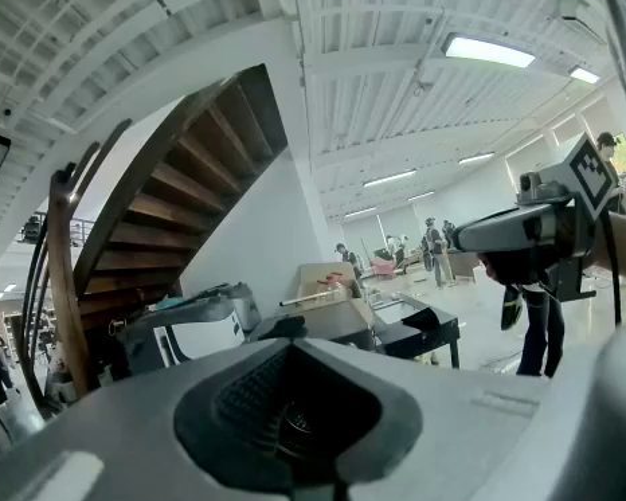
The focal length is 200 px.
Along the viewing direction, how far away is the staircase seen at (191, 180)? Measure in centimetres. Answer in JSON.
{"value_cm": 144.1}
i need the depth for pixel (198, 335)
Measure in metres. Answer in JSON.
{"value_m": 0.908}
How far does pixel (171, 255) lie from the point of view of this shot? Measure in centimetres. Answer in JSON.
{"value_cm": 187.3}
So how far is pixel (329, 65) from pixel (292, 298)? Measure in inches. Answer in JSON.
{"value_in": 85.1}
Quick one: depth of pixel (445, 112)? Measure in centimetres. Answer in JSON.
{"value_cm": 229.7}
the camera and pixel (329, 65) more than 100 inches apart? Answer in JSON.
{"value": false}
